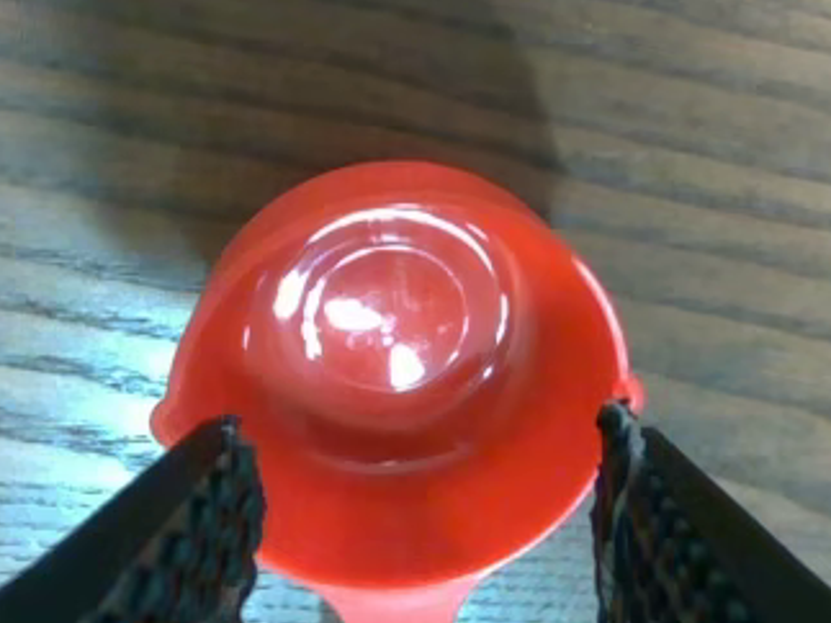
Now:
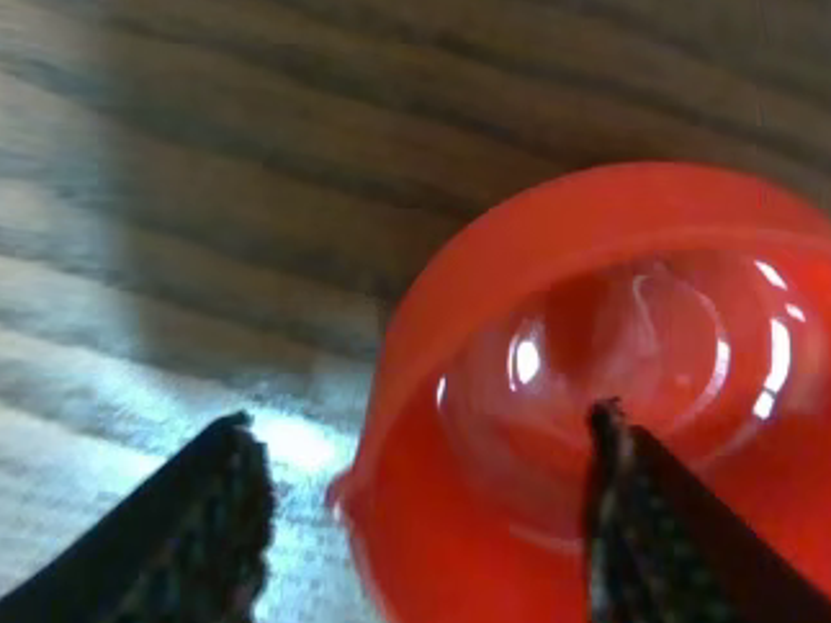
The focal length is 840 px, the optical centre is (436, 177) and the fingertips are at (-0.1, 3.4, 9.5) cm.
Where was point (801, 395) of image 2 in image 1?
[525, 329]
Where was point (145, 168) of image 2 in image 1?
[5, 210]
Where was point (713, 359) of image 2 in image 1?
[456, 309]
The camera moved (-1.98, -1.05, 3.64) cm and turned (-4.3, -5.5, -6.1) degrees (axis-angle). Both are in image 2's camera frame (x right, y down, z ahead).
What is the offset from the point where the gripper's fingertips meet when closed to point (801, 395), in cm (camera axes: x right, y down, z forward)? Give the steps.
Match in image 1: (525, 329)
Lens distortion: small
Without the rotation = (525, 329) rotated by (4.3, 5.5, 6.1) degrees = (593, 279)
Parallax in x = 593 − 801 = -208 px
Pixels from centre = 593 − 436 = 157 px
Depth = (focal length × move right − pixels from centre × move ahead) / parallax = (840 × (-1.98) − 157 × 3.64) / (-208) = (-1663.2 − 571.48) / (-208) = -2234.68 / (-208) = 10.7 cm
Right of the camera = (x − centre x) × depth / focal length = (801 − 436) × 10.7 / 840 = 4.6 cm
Down from the camera = (y − centre y) × depth / focal length = (395 − 177) × 10.7 / 840 = 2.8 cm
From the fingertips = (right, down, depth) − fingertips = (4.6, 2.8, 10.7) − (-0.1, 3.4, 9.5) = (4.7, -0.6, 1.2) cm
Between the fingers? maybe
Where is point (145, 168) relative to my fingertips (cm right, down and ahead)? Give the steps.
Match in image 1: (5, 210)
Lens distortion: small
Without the rotation = (5, 210) rotated by (4.3, 5.5, 6.1) degrees = (104, 107)
Parallax in y = 107 − 168 = -61 px
Pixels from centre = 107 − 177 = -70 px
Depth = (focal length × move down − pixels from centre × move ahead) / parallax = (840 × (-1.05) − (-70) × 3.64) / (-61) = (-882 − (-254.8)) / (-61) = -627.2 / (-61) = 10.3 cm
Right of the camera = (x − centre x) × depth / focal length = (145 − 436) × 10.3 / 840 = -3.6 cm
Down from the camera = (y − centre y) × depth / focal length = (168 − 177) × 10.3 / 840 = -0.1 cm
From the fingertips = (right, down, depth) − fingertips = (-3.6, -0.1, 10.3) − (-0.1, 3.4, 9.5) = (-3.5, -3.5, 0.8) cm
Between the fingers? no
